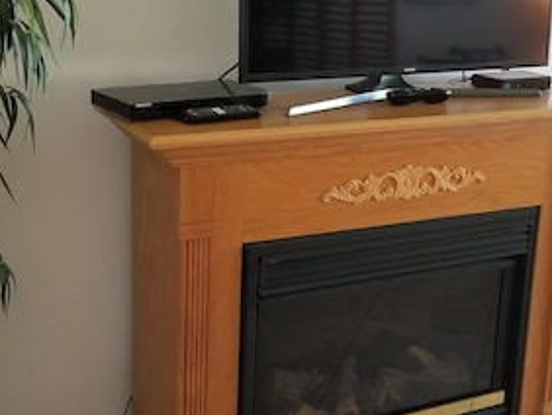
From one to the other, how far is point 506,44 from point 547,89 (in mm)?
159

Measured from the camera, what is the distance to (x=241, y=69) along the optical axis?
1.91 meters

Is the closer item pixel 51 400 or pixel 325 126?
pixel 325 126

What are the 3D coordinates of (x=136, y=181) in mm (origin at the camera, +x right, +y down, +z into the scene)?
(-314, -60, 2082)

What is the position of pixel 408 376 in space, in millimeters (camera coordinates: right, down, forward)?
(334, 425, 2306)

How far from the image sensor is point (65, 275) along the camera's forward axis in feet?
7.02

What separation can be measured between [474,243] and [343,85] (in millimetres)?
516

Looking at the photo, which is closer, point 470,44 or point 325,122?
point 325,122

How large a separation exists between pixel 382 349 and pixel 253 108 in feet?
2.42

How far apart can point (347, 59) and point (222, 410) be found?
2.68ft

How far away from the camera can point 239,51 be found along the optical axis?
1.91 m

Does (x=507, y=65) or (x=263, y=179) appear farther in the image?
(x=507, y=65)

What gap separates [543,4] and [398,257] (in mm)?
759

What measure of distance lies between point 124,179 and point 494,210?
881mm

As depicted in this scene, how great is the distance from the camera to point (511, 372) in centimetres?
239

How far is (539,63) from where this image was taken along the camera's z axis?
2.30 m

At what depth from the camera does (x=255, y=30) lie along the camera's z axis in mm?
1908

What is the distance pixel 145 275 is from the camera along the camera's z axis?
208cm

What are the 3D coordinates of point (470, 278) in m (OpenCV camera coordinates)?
(0.49, 0.18, 2.28)

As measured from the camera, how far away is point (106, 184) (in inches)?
83.5

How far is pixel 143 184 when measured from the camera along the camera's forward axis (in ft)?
6.64
